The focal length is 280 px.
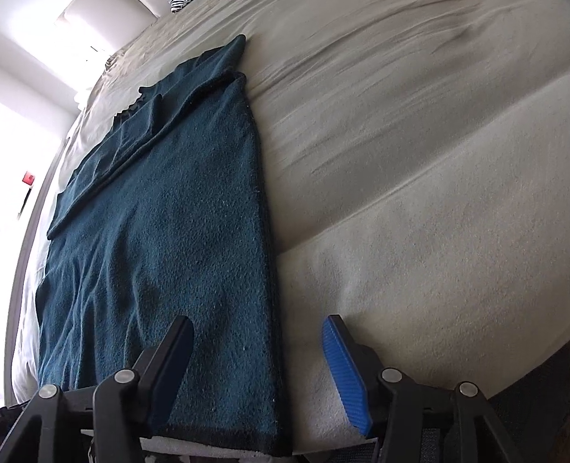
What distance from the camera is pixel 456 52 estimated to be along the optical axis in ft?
0.564

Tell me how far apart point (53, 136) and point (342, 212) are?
93.05 inches

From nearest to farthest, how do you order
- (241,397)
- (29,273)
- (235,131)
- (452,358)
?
(452,358)
(241,397)
(235,131)
(29,273)

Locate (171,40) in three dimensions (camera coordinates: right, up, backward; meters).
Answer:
(-0.341, 0.623, -0.681)

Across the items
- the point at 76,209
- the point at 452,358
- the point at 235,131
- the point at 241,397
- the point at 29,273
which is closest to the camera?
the point at 452,358

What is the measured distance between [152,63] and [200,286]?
74.5 cm

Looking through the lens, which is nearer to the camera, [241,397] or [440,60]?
[241,397]

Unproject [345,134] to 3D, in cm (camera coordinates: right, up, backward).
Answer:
(4.7, 7.5, -20.1)

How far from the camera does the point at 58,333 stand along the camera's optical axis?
1.006 feet

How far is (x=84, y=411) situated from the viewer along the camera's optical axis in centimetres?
5.2

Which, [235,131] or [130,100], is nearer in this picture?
[235,131]

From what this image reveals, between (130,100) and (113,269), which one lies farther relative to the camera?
(130,100)

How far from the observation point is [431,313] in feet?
0.410

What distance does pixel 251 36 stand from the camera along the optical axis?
36.5 cm

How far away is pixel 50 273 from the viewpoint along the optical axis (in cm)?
38.3

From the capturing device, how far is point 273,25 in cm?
34.8

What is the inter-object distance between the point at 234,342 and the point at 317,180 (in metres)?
0.125

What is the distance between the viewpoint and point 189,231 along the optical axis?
0.753 ft

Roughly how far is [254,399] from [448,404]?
0.375 ft

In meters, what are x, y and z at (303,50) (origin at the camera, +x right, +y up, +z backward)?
(0.026, 0.209, -0.272)

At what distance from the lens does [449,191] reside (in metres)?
0.144

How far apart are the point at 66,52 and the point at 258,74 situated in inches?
85.76

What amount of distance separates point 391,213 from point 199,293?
0.477 ft
